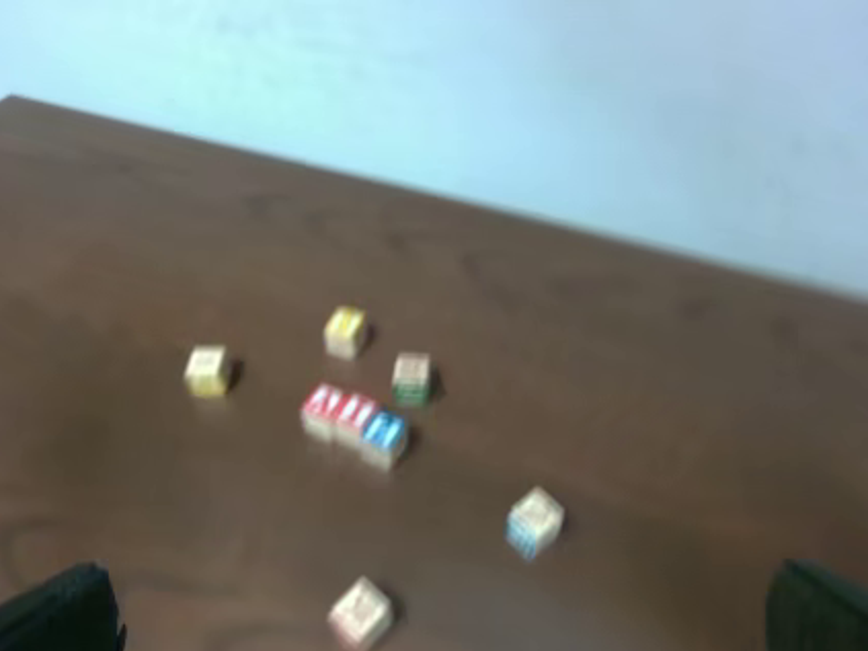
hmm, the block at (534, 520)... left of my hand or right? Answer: Right, no doubt.
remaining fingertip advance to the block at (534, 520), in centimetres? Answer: 33.7cm in the pointing direction.
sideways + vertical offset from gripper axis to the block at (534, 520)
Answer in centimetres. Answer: Shift 7.6cm right and 24.3cm down.
